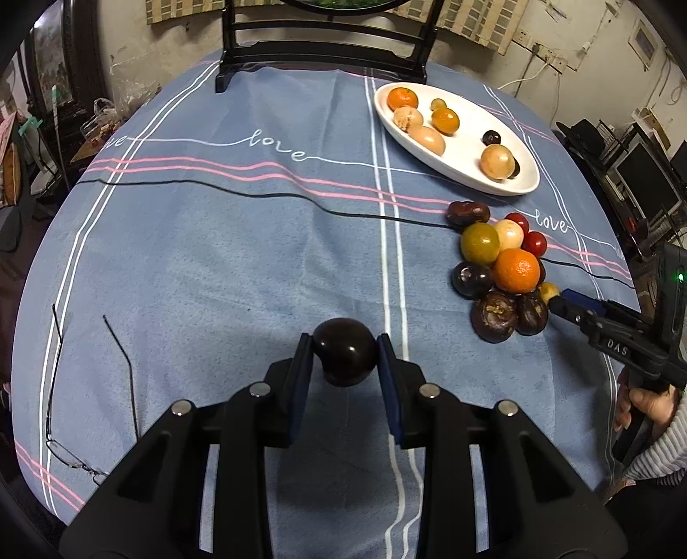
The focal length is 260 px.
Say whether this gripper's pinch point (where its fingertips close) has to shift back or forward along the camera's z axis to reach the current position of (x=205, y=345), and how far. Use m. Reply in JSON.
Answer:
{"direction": "forward", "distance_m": 0.023}

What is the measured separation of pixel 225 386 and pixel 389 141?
29.9cm

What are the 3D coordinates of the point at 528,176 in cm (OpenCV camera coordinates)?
(26.2, -13.6, 28.7)

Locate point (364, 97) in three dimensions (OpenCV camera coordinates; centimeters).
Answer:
(3.3, -26.6, 33.7)

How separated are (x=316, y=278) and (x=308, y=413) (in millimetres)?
94

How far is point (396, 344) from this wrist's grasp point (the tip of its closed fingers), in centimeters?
6.4

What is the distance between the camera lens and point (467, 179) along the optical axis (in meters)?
0.24

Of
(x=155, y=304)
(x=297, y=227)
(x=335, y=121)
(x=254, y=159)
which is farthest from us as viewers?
(x=335, y=121)

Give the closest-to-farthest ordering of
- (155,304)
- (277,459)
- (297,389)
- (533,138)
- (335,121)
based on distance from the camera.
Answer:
1. (297,389)
2. (277,459)
3. (155,304)
4. (335,121)
5. (533,138)

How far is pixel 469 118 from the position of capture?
0.35 metres

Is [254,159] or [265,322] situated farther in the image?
[254,159]

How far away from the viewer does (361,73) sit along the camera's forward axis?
0.40m

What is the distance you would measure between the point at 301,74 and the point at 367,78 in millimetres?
122

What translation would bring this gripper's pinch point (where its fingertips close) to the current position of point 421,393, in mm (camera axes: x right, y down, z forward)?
(26, 4, -54)

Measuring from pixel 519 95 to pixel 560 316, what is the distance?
1.25m

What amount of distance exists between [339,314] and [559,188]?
43.2 centimetres

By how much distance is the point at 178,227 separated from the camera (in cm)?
18.9

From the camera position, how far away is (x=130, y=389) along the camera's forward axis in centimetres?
12.6

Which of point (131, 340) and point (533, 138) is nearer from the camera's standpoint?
point (131, 340)

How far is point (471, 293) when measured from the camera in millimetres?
194

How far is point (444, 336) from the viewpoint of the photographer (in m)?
0.19

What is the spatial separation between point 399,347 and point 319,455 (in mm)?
92

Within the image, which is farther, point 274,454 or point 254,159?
point 254,159

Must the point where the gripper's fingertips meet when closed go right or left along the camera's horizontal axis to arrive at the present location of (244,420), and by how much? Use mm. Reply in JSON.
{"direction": "left", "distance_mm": 28}

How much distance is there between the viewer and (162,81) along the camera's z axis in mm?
769

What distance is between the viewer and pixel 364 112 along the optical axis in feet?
1.02

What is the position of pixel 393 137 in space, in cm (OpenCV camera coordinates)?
(5.8, -15.4, 27.0)
